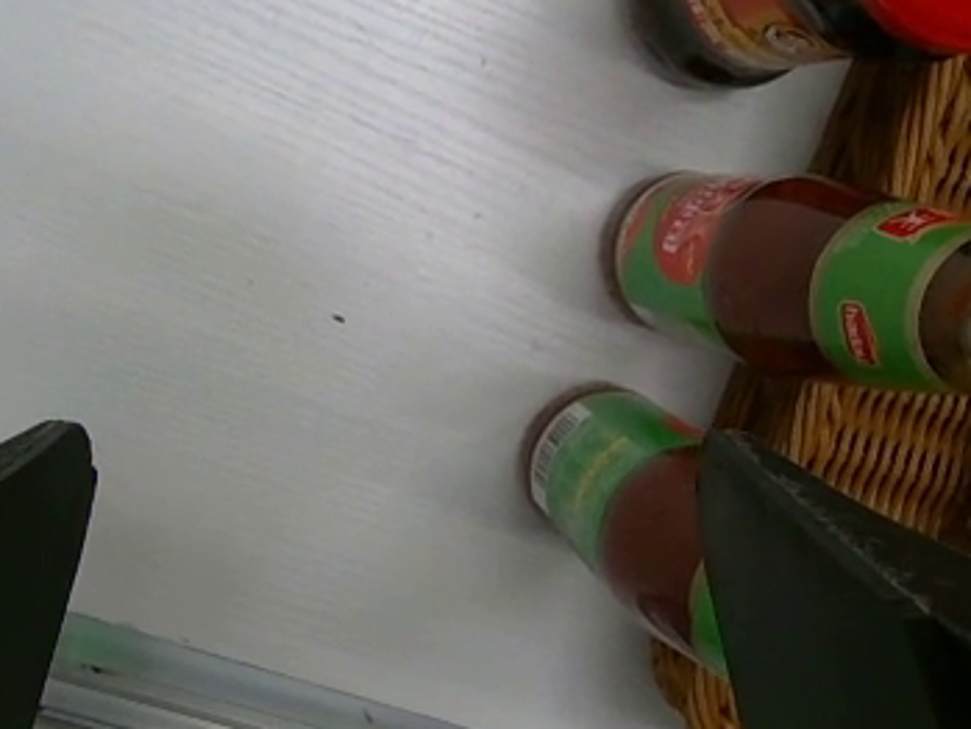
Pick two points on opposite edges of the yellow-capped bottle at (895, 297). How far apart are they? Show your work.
Actual size ~ 3.9 cm
Endpoints: (877, 384), (915, 204)
Size in pixels = sqrt((915 - 877)**2 + (384 - 204)**2) = 184 px
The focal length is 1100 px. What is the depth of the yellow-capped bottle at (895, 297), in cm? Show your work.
Distance from the camera = focal length * actual size / size in pixels = 1100 * 3.9 / 184 = 23.3 cm
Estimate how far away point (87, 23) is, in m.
0.32
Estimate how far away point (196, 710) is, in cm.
36.2
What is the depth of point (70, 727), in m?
0.35
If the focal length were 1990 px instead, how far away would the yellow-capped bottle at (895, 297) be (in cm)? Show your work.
Distance from the camera = focal length * actual size / size in pixels = 1990 * 3.9 / 184 = 42.2 cm
